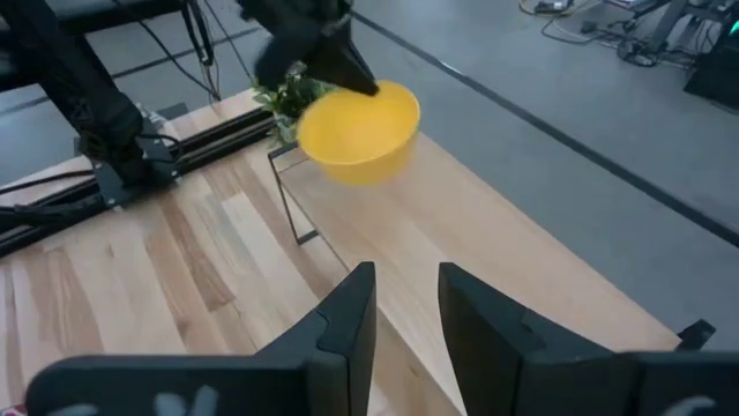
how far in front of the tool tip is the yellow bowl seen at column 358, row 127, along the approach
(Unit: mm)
roughly 315 millimeters
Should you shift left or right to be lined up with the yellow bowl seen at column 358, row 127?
left
